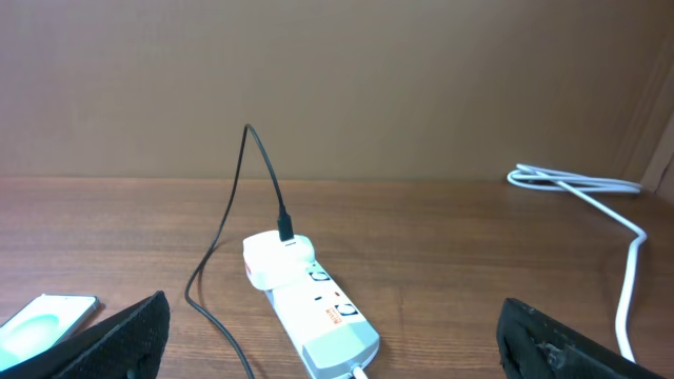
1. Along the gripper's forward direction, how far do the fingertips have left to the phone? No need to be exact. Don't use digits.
seventeen centimetres
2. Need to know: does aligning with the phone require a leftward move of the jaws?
yes
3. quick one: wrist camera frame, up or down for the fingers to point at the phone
down
